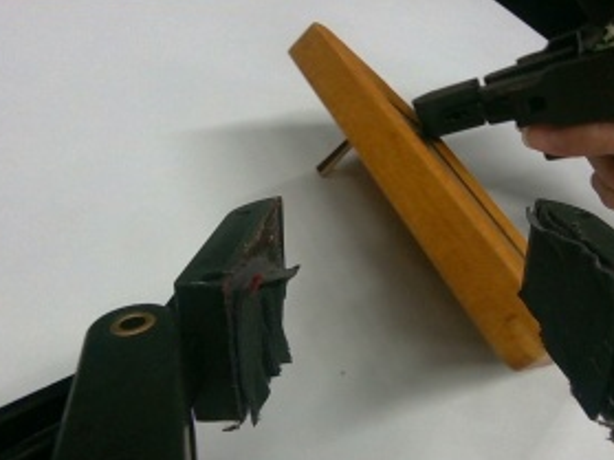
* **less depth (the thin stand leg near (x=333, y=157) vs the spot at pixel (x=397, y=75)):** thin stand leg near (x=333, y=157)
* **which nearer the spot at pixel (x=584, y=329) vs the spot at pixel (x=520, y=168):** spot at pixel (x=584, y=329)
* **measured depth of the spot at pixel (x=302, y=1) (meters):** 0.42
